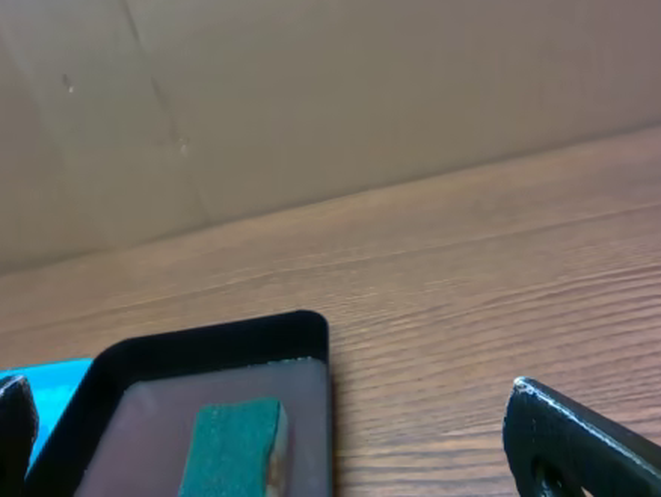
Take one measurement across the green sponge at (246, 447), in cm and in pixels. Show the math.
Actual size ~ 5.7 cm
Edges: (190, 447), (285, 447)
Apparent size = 285 - 190 = 95 px
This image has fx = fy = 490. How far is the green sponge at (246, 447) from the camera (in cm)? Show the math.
Depth = focal length * actual size / apparent size = 490 * 5.7 / 95 = 29.4 cm
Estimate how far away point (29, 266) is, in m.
0.710
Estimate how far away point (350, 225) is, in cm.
54.9
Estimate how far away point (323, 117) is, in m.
0.578
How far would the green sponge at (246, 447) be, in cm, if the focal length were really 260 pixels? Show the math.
Depth = focal length * actual size / apparent size = 260 * 5.7 / 95 = 15.6 cm
